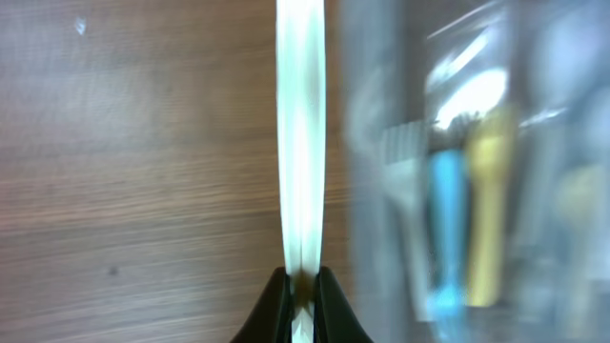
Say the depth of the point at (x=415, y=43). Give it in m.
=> 0.207 meters or so.
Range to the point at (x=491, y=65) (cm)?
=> Somewhere near 21.6 centimeters.
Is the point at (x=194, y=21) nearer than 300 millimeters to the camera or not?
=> yes
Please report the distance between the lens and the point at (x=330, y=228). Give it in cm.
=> I'd estimate 23.0 centimeters.
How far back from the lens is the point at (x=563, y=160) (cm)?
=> 23.6 centimeters or so.
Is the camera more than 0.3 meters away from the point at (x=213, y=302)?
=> no
